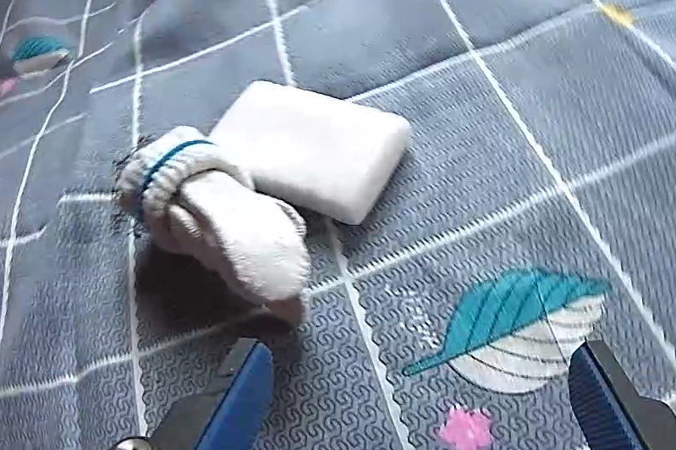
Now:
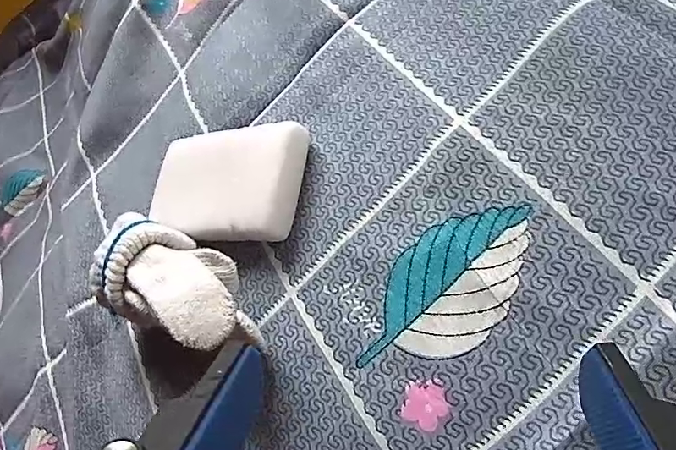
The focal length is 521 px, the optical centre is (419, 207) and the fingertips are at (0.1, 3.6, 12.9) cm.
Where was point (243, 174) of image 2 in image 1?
[336, 145]
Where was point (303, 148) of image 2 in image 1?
[401, 147]
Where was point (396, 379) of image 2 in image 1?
[442, 398]
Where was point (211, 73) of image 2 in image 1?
[313, 35]
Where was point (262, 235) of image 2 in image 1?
[337, 211]
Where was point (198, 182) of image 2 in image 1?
[279, 131]
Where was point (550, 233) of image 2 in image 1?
[621, 314]
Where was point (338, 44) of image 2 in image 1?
[459, 68]
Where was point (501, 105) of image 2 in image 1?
[602, 189]
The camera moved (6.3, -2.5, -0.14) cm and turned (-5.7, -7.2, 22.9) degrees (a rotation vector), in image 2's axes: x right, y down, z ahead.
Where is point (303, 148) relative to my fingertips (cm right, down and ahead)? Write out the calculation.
Match in image 1: (401, 147)
Lens distortion: small
With the camera's turn undone = (401, 147) rotated by (5.7, 7.2, -22.9) degrees = (432, 94)
Shift in x = 432 - 303 = 129 px
Pixels from centre = 432 - 419 = 13 px
Depth = (focal length · move right - pixels from centre · move ahead) / shift = (521 · 6.3 - 13 · (-0.14)) / 129 = (3282.3 - (-1.82)) / 129 = 3284.12 / 129 = 25.5 cm
Right of the camera = (x - centre x) · depth / focal length = (303 - 419) · 25.5 / 521 = -5.7 cm
Down from the camera = (y - centre y) · depth / focal length = (148 - 207) · 25.5 / 521 = -2.9 cm
From the fingertips = (right, down, depth) - fingertips = (-5.7, -2.9, 25.5) - (0.1, 3.6, 12.9) = (-5.8, -6.5, 12.6) cm
Would closing now pinch that exact spot? no
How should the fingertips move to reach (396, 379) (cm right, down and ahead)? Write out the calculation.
Match in image 1: (442, 398)
Lens distortion: small
With the camera's turn undone = (442, 398) rotated by (5.7, 7.2, -22.9) degrees = (567, 309)
Shift in x = 567 - 396 = 171 px
Pixels from centre = 567 - 419 = 148 px
Depth = (focal length · move right - pixels from centre · move ahead) / shift = (521 · 6.3 - 148 · (-0.14)) / 171 = (3282.3 - (-20.72)) / 171 = 3303.02 / 171 = 19.3 cm
Right of the camera ≈ -0.9 cm
Down from the camera ≈ 6.6 cm
From the fingertips = (right, down, depth) - fingertips = (-0.9, 6.6, 19.3) - (0.1, 3.6, 12.9) = (-1.0, 3.0, 6.4) cm
Would closing now pinch that exact spot? no
